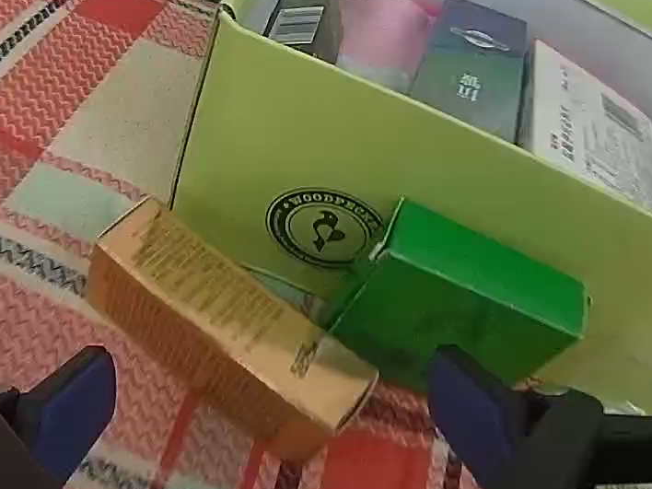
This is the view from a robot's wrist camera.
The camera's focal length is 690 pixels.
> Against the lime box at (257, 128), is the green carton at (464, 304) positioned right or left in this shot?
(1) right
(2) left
1
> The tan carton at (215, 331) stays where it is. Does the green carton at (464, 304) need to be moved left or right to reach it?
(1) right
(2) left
2
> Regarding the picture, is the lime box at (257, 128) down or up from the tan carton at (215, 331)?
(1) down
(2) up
2
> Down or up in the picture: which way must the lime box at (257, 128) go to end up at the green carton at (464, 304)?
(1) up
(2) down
2
